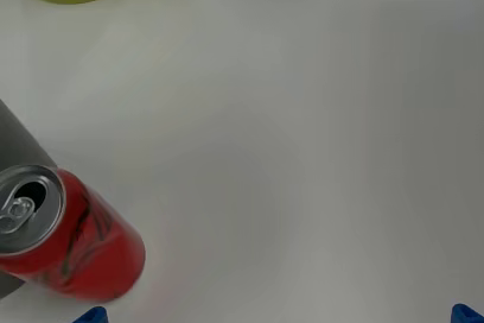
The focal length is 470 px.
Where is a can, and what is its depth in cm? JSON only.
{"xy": [50, 227], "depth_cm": 25.2}
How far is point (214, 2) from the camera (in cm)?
47.9
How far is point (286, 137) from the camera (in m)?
0.41
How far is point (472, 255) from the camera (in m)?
0.35
